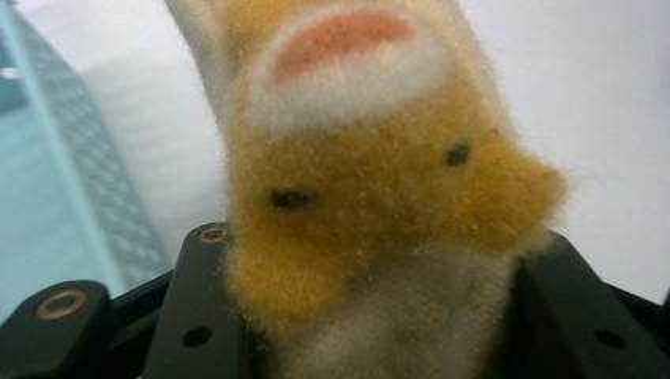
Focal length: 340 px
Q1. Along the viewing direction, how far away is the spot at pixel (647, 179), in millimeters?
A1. The z-distance from the camera to the spot at pixel (647, 179) is 224 mm.

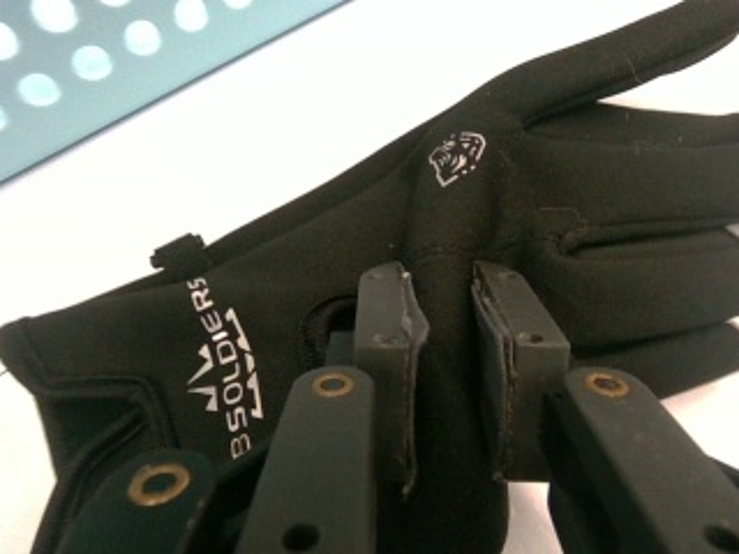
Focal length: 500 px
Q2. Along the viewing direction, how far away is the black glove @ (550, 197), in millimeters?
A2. The z-distance from the camera to the black glove @ (550, 197) is 113 mm.

